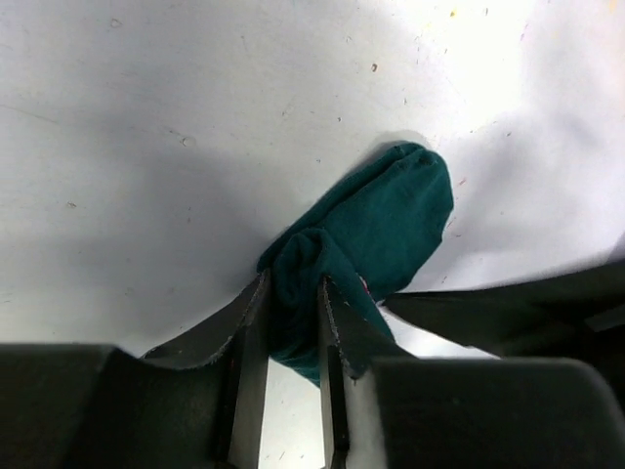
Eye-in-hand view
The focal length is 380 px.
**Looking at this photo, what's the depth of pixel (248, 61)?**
Approximately 11.4 centimetres

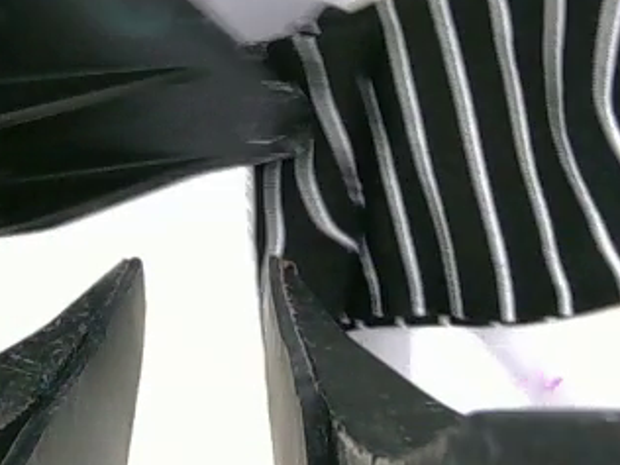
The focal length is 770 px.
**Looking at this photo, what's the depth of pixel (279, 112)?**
Approximately 17.2 centimetres

